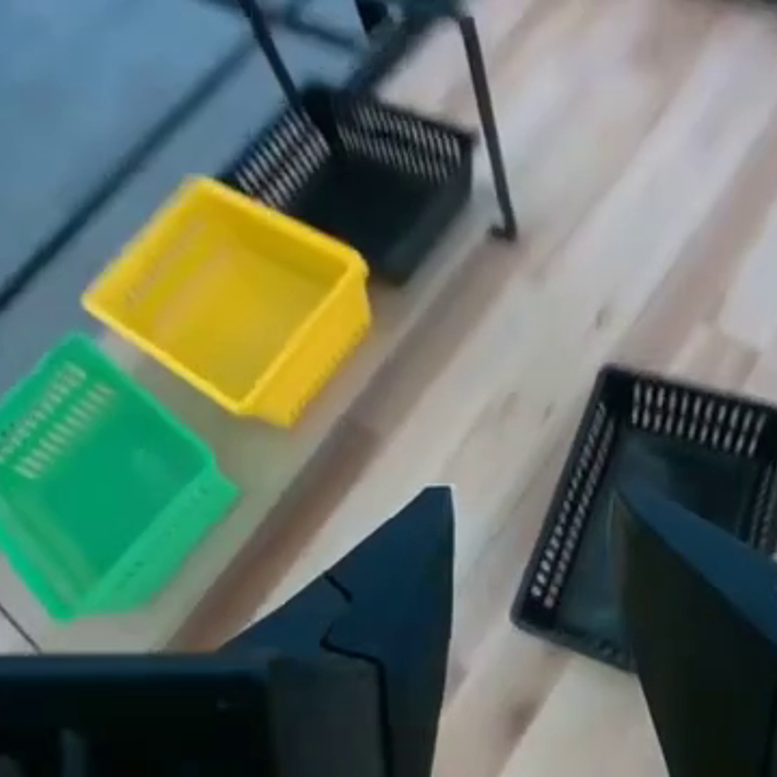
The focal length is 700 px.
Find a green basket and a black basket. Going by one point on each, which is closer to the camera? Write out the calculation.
Green basket: pixel (96, 493), depth: about 44.7 cm
Black basket: pixel (355, 165), depth: about 53.3 cm
Comparison: 44.7 < 53.3
Answer: green basket
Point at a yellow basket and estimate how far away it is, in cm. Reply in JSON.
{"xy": [229, 290], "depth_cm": 48.1}
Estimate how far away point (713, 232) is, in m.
0.489
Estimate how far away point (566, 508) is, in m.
0.389
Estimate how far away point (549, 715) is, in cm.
37.8
